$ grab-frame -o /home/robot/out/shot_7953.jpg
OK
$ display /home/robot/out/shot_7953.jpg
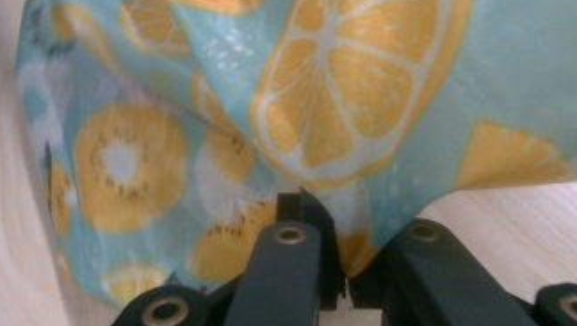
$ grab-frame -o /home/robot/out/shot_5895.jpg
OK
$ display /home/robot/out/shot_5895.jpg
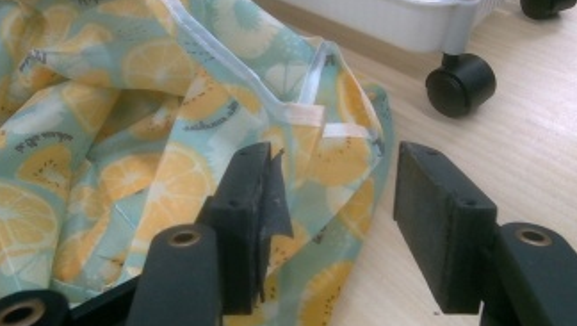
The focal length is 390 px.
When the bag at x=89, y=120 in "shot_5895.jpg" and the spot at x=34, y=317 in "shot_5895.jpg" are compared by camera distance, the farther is the bag at x=89, y=120 in "shot_5895.jpg".
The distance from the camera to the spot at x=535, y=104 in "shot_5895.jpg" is twenty-five centimetres.
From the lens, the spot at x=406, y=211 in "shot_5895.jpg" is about ten centimetres away.
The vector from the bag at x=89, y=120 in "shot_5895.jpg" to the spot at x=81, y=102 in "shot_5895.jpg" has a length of one centimetre.
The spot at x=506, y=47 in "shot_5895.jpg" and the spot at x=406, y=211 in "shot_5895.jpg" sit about twenty-seven centimetres from each other.
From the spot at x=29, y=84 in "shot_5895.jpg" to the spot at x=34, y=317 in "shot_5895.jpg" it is twenty-four centimetres.
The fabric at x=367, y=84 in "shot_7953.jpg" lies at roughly seven centimetres from the camera.
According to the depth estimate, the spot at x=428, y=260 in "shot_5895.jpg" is eight centimetres from the camera.
